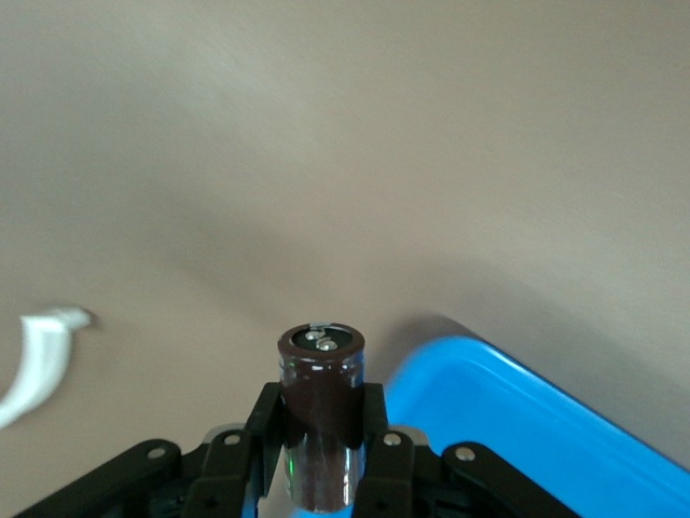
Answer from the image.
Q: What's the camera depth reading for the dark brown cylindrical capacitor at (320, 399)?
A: 141 millimetres
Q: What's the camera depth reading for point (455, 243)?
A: 272 millimetres
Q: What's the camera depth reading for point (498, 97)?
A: 256 millimetres
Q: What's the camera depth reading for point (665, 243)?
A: 261 millimetres
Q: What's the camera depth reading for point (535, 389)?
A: 252 millimetres
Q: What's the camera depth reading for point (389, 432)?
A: 121 millimetres
